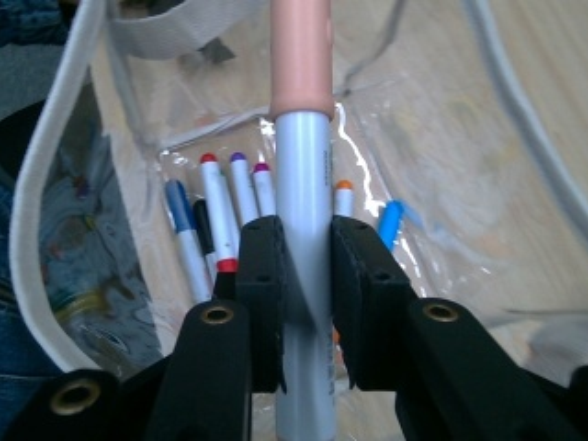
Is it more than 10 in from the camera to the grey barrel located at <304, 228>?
Nope.
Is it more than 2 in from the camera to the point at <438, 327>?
Yep.
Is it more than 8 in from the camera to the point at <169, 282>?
Yep.
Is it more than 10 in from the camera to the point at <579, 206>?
Nope.
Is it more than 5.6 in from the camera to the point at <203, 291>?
Yep.
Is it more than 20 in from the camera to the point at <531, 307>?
Nope.
